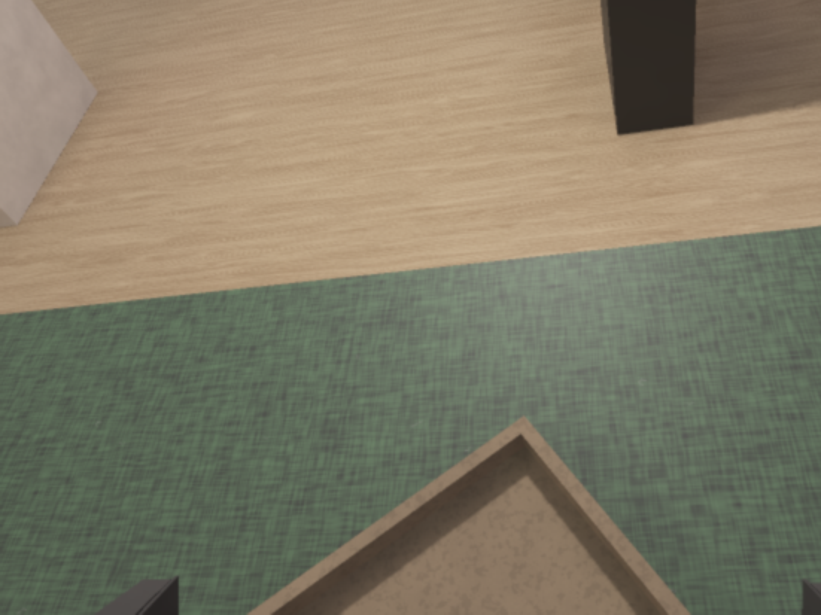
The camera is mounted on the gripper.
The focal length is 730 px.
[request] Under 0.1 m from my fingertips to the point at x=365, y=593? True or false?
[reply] False.
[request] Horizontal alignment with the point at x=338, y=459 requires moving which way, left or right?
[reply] left
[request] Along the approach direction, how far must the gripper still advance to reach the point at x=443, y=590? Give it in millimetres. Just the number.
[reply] 212
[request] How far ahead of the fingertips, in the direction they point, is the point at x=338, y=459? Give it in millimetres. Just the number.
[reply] 270
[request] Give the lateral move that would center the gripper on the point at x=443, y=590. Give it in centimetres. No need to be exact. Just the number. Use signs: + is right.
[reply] -2
